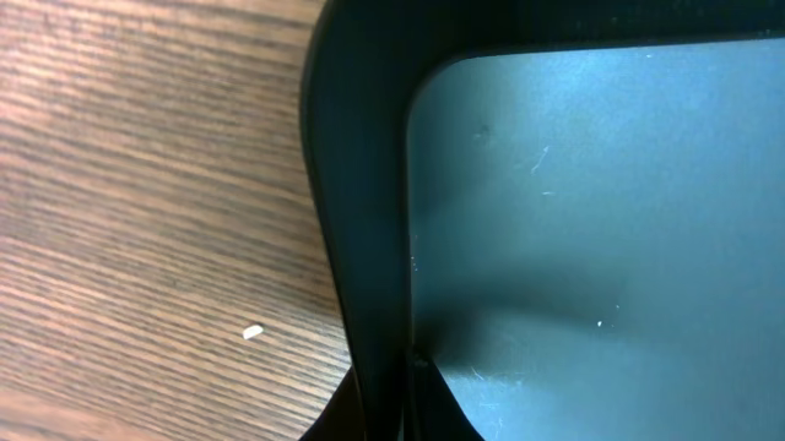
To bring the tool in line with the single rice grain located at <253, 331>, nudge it left.
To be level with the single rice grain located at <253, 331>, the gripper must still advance 15 millimeters.
